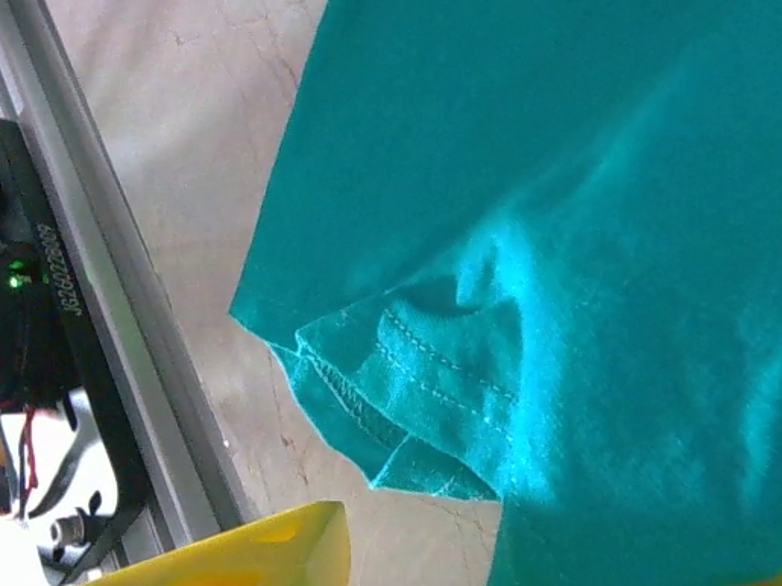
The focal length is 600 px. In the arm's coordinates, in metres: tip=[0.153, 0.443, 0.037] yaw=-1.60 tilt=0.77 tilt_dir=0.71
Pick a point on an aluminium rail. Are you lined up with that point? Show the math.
Aluminium rail: pixel (111, 290)
Going straight down, the gripper lands at: (534, 499)
Error right in the image ≈ -0.167 m
Error up in the image ≈ 0.052 m
Image right, in the arm's axes = (cos(yaw), sin(yaw)) = (cos(-1.60), sin(-1.60)) = (-0.029, -1.000)
Image up, in the arm's axes = (-sin(yaw), cos(yaw)) = (1.000, -0.029)
Move = error right · image right + error up · image up = -0.167 · (-0.029, -1.000) + 0.052 · (1.000, -0.029) = (0.057, 0.165) m
Goal = tip + move = (0.153, 0.443) + (0.057, 0.165) = (0.210, 0.608) m
Distance to move = √(0.057² + 0.165²) = 0.175 m
Lined up (within 0.02 m)? 0.175 ≥ 0.02, so no
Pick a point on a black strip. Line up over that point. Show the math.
Black strip: pixel (58, 269)
Going straight down, the gripper lands at: (534, 499)
Error right in the image ≈ -0.200 m
Error up in the image ≈ 0.063 m
Image right, in the arm's axes = (cos(yaw), sin(yaw)) = (cos(-1.60), sin(-1.60)) = (-0.029, -1.000)
Image up, in the arm's axes = (-sin(yaw), cos(yaw)) = (1.000, -0.029)
Move = error right · image right + error up · image up = -0.200 · (-0.029, -1.000) + 0.063 · (1.000, -0.029) = (0.069, 0.198) m
Goal = tip + move = (0.153, 0.443) + (0.069, 0.198) = (0.222, 0.641) m
Distance to move = √(0.069² + 0.198²) = 0.210 m
Lined up already (within 0.02 m)? 0.210 ≥ 0.02, so no
